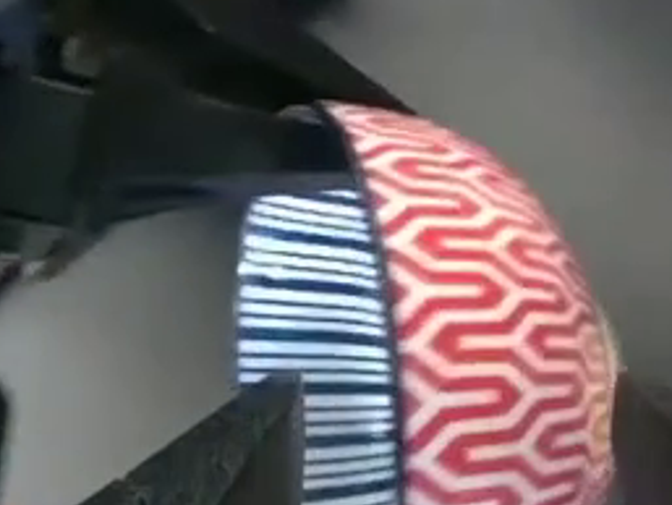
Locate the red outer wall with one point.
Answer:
(597, 453)

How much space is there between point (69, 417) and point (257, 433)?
1.666ft

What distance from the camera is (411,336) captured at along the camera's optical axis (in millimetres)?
120

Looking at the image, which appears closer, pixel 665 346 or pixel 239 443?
pixel 239 443

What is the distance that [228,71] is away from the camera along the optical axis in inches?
6.59

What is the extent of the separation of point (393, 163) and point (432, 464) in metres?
0.049

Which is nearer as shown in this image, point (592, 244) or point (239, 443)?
point (239, 443)

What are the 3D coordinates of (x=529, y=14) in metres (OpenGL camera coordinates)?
(0.106, 0.130, -0.460)

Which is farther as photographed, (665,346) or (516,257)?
(665,346)

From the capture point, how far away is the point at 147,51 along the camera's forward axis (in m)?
0.164

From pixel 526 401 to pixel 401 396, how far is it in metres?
0.020

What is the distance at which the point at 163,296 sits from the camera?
54.4 cm

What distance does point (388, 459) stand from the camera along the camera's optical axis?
0.117 meters

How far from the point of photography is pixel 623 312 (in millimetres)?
383

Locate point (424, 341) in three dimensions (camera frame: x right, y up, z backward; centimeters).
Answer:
(1.3, -1.3, -12.0)

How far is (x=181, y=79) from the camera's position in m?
0.171

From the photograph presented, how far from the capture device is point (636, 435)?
95mm

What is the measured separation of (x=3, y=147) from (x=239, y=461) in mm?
77
